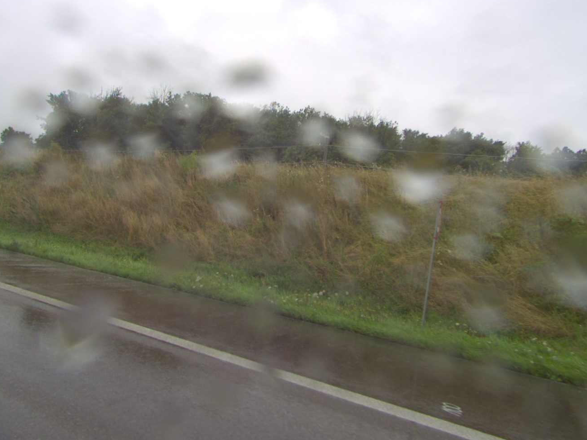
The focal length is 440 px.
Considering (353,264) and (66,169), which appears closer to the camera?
(353,264)

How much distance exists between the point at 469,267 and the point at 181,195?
10.8 metres

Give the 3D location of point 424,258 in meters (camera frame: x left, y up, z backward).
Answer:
(-3.54, -1.02, -12.55)

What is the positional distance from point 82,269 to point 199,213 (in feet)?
18.4

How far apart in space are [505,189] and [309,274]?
727 cm

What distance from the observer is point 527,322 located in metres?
10.4

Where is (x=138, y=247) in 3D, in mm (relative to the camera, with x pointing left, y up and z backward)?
(5666, -957, -15701)

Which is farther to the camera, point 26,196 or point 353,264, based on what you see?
point 26,196

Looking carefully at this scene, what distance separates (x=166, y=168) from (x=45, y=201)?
5698 mm

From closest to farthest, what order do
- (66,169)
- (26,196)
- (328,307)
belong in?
1. (328,307)
2. (26,196)
3. (66,169)

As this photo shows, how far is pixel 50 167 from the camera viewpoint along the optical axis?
82.0 feet

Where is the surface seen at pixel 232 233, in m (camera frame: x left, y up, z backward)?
(2.13, -0.45, -15.25)

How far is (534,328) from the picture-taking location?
33.5ft

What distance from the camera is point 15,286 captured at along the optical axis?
769 centimetres

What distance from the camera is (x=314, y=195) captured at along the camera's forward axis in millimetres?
15911

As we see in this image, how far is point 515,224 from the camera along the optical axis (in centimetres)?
1362

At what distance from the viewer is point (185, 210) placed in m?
17.0

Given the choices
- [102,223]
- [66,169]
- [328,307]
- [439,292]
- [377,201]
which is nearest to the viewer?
[328,307]

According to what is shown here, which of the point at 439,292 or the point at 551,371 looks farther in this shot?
the point at 439,292

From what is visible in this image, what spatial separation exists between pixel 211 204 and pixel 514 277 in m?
10.2

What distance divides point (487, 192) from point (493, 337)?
24.2ft

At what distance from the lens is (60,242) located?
1635 cm

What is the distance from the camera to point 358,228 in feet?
47.8
